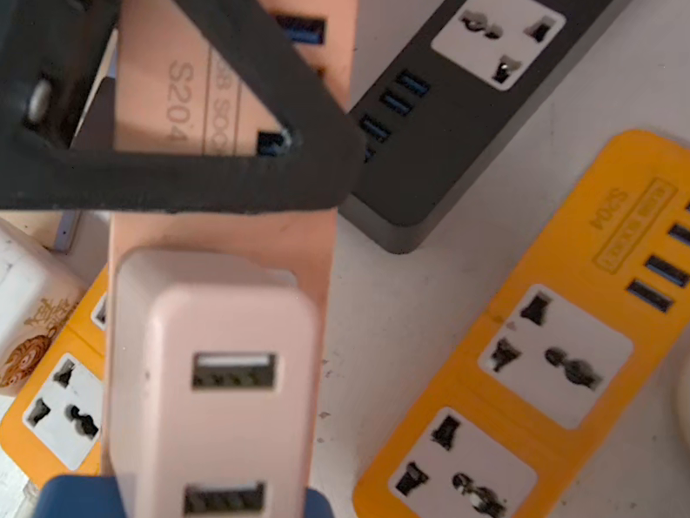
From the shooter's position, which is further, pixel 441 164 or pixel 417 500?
pixel 441 164

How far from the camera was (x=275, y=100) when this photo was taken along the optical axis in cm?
11.4

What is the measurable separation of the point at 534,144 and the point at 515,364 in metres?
0.096

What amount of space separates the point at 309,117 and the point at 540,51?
164 millimetres

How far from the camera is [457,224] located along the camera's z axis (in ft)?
0.874

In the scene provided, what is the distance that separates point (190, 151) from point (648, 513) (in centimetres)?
20.6

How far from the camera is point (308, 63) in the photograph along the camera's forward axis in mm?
116

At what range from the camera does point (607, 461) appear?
0.241 metres

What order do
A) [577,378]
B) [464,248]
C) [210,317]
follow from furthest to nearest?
[464,248], [577,378], [210,317]

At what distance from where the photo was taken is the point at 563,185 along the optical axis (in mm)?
270

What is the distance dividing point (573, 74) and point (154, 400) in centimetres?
25.3

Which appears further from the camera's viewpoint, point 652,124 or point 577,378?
point 652,124

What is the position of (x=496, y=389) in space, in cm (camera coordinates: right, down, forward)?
(4.7, 4.2, 21.7)

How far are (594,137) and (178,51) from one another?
0.207m

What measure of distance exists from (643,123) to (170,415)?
25.1 centimetres

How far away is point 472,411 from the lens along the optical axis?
0.217m

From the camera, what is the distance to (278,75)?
11.3cm

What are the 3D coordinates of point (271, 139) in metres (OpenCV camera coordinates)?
(-0.016, -0.023, 0.122)

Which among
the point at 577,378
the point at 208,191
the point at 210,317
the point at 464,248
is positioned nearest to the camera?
the point at 210,317

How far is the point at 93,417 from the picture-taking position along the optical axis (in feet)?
0.706

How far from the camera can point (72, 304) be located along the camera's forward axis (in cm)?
23.1

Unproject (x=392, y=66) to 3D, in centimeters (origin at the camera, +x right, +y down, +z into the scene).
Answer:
(1.5, -7.2, 25.5)
